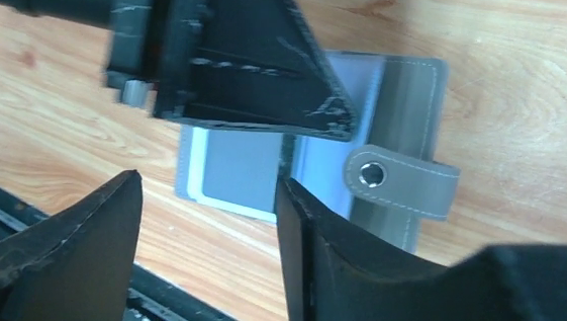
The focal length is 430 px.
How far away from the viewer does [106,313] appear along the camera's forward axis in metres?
0.114

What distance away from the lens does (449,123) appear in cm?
22.6

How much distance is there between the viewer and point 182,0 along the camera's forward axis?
0.443 ft

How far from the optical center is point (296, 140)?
0.787ft

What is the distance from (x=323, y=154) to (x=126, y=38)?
0.427 feet

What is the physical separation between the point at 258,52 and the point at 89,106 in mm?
190

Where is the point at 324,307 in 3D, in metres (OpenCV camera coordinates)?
(0.008, 0.030, 0.094)

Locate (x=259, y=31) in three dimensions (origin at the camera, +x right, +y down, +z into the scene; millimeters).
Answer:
(-9, -48, 160)

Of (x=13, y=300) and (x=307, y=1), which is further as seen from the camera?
(x=307, y=1)

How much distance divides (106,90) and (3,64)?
0.113 metres

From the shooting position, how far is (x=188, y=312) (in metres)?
0.301

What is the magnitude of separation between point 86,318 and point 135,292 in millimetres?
235

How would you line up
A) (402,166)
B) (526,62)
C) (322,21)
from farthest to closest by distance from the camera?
1. (322,21)
2. (526,62)
3. (402,166)

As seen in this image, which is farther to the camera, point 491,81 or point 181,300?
point 181,300

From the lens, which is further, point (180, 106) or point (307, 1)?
point (307, 1)

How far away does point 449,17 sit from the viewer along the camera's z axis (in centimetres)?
21.8

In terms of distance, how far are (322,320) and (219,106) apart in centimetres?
9.5

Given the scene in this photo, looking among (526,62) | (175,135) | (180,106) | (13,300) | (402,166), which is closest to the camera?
(13,300)

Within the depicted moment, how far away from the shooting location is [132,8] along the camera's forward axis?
0.123m

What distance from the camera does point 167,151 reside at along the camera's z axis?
11.14 inches

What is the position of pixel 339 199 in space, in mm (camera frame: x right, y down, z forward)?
(27, 19, 227)

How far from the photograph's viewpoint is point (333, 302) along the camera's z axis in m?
0.087

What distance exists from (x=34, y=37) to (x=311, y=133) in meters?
0.253
